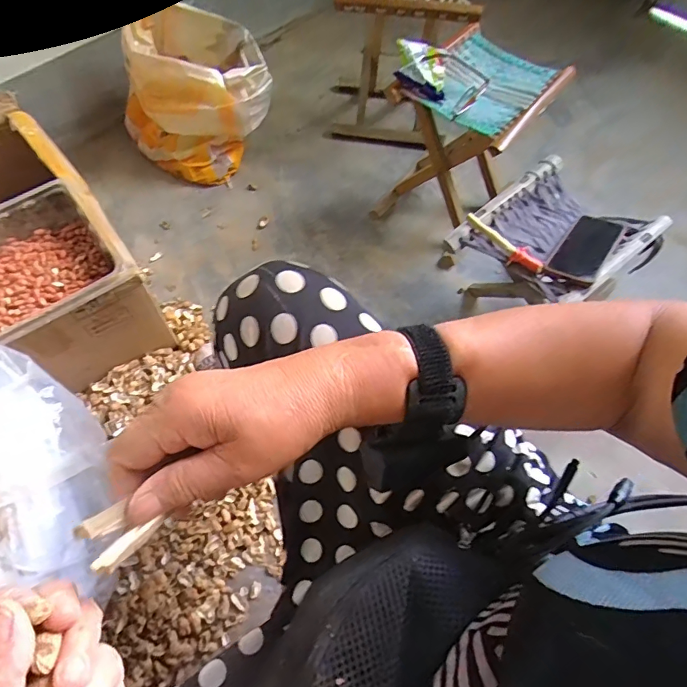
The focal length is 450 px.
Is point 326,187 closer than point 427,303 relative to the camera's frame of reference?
No

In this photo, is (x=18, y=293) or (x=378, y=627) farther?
(x=18, y=293)

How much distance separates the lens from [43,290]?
682 millimetres

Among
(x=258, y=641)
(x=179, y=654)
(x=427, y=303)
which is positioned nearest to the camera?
(x=258, y=641)

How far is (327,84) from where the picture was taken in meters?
1.427

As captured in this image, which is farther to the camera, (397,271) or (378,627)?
(397,271)

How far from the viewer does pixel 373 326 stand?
40.8 centimetres

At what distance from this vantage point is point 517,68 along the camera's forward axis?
0.916 meters

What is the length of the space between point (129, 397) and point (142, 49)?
781 millimetres

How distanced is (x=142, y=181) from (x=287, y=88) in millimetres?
542

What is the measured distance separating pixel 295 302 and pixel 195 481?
19.6 cm

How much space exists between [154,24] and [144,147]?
0.271 metres

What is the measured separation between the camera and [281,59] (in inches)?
52.91

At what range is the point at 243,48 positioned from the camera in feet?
3.620

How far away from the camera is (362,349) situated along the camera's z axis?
266mm

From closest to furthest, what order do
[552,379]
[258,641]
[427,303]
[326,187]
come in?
[552,379] → [258,641] → [427,303] → [326,187]

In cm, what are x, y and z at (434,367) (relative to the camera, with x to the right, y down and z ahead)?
(5.3, 1.4, 26.2)

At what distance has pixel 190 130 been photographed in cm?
105.6

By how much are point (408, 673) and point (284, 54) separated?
1.513 meters

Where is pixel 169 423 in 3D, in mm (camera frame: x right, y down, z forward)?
(-87, 40, 226)

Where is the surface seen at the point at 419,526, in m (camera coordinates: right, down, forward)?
(0.058, 0.140, 0.348)

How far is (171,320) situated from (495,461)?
762 mm

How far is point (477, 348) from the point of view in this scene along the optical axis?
0.262m
